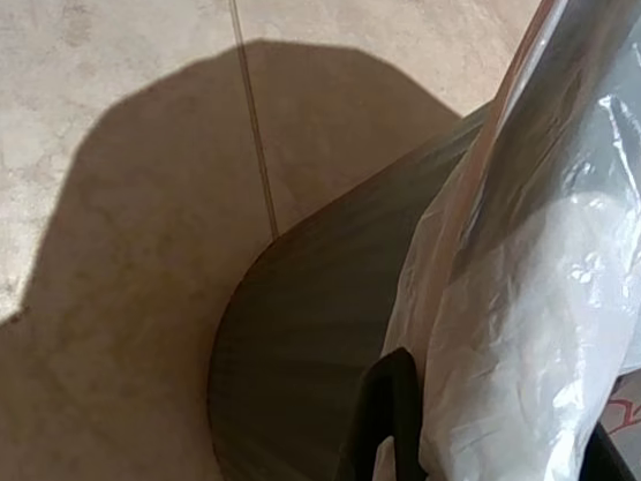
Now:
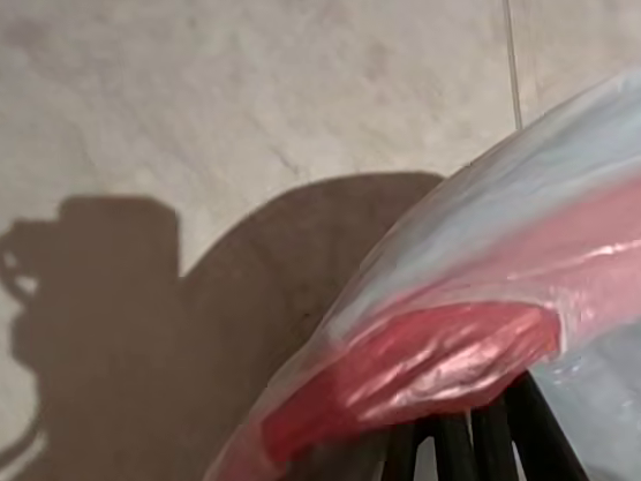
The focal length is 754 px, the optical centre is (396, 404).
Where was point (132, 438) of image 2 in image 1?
out of view
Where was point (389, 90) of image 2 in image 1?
[95, 59]
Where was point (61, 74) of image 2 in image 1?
out of view
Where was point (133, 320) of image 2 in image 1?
out of view
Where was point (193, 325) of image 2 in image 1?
out of view
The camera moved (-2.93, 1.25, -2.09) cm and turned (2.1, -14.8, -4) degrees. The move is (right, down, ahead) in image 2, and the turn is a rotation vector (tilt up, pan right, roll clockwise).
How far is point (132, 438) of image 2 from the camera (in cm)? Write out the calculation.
In image 1: out of view, so can't triangulate
Estimated depth: about 36.8 cm
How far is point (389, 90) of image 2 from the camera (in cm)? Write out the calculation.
In image 1: (95, 59)
Lens distortion: small
With the camera's turn undone = (95, 59) rotated by (-2.1, 14.8, 4) degrees = (328, 99)
Disparity in x = 328 - 389 = -61 px
Pixels from centre = 328 - 396 = -68 px
Depth = (focal length * move right - pixels from centre * move ahead) / disparity = (754 * (-2.93) - (-68) * (-2.09)) / (-61) = (-2209.22 - 142.12) / (-61) = -2351.34 / (-61) = 38.5 cm
